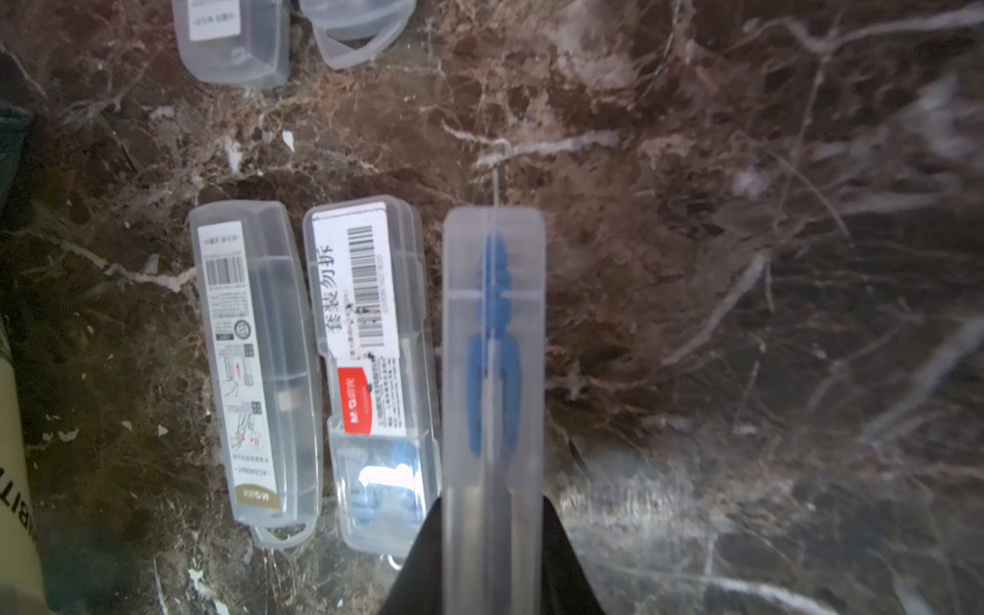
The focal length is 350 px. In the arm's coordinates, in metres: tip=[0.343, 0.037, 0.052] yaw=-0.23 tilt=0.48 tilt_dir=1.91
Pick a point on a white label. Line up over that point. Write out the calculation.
White label: pixel (353, 280)
Spot straight below the gripper: (516, 452)
Gap right in the picture ≈ -0.056 m
Gap up in the picture ≈ 0.060 m
Picture right, in the arm's axes = (cos(yaw), sin(yaw)) = (cos(-0.23), sin(-0.23)) = (0.974, -0.228)
Picture up, in the arm's axes = (-sin(yaw), cos(yaw)) = (0.228, 0.974)
Move = gap right × picture right + gap up × picture up = -0.056 × (0.974, -0.228) + 0.060 × (0.228, 0.974) = (-0.041, 0.071) m
New position = tip + move = (0.343, 0.037) + (-0.041, 0.071) = (0.302, 0.108) m
Length of the move = √((-0.041)² + 0.071²) = 0.082 m
Lined up before the move (within 0.02 m)? 0.082 ≥ 0.02, so no
